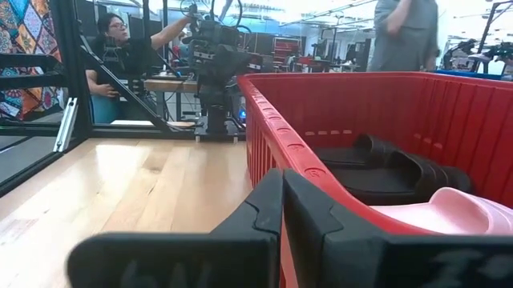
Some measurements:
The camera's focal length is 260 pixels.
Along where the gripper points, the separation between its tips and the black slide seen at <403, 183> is 11.8 inches.
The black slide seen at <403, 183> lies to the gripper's right.
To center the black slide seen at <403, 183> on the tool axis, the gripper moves 9.6 inches to the right and 6.6 inches down.
